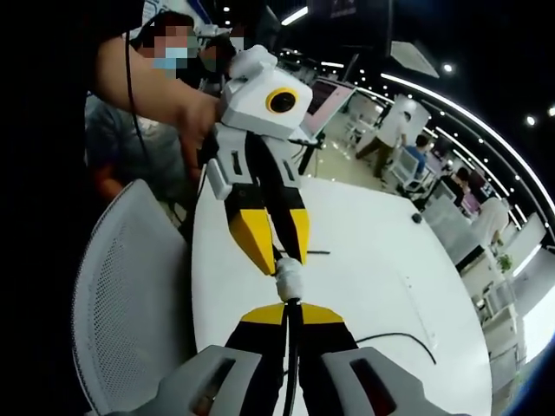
What's the range from the camera to the point at x=357, y=147? In metres, please.
3.911 m
At what distance from the camera does the point at x=340, y=360 appear? In metres, please.
0.047 m
Is it more than 0.5 m from the camera to the point at x=434, y=208? True or false?
true
Range to the point at x=380, y=170? In metres, please.
3.265 m
Please tell me the depth of the point at x=339, y=121 as seen from the camera. In metres, please.
4.609 m
Determine whether the point at x=250, y=100 or the point at x=426, y=263 is closer to the camera.
the point at x=250, y=100
